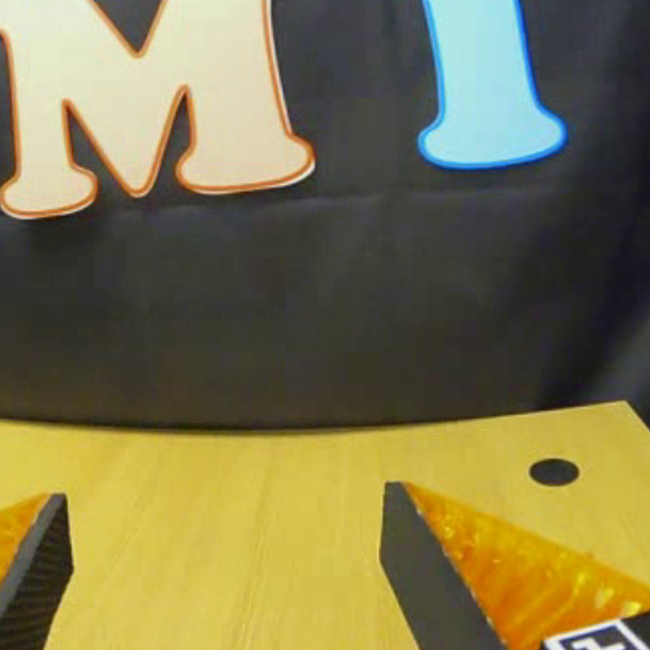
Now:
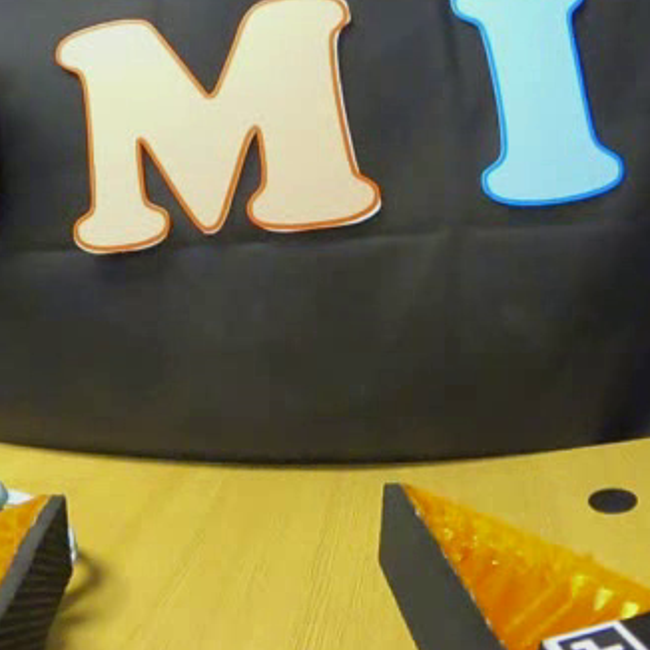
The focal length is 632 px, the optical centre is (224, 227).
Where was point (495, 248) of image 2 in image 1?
[432, 211]
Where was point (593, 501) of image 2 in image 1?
[534, 472]
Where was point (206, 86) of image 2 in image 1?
[134, 45]
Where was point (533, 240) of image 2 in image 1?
[471, 203]
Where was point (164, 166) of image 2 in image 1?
[91, 128]
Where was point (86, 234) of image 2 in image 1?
[13, 199]
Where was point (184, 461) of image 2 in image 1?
[121, 429]
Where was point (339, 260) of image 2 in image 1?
[272, 223]
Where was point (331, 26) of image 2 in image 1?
out of view
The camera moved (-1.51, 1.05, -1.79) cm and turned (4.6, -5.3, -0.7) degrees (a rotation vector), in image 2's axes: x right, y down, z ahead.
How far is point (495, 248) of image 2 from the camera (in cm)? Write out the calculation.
Same point in image 1: (432, 211)
Lens distortion: too large to triangulate
Depth ≈ 65.5 cm
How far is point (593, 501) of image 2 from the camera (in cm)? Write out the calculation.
Same point in image 1: (534, 472)
Lens distortion: too large to triangulate
Depth ≈ 54.4 cm
